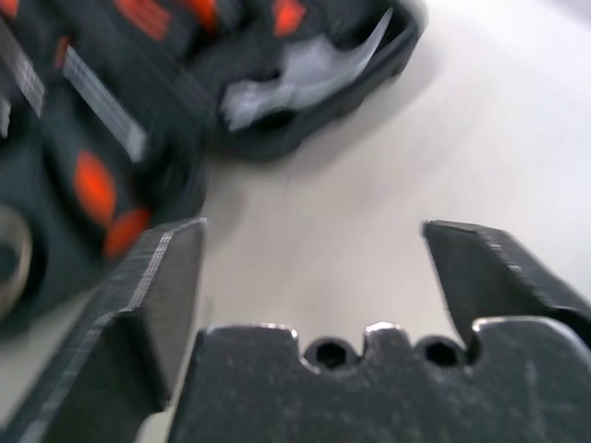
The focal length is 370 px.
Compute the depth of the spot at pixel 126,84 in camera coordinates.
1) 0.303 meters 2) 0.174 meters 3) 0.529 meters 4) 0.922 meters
2
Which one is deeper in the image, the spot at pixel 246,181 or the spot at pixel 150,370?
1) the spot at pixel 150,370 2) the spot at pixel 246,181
2
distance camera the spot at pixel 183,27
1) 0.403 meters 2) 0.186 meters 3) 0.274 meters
2
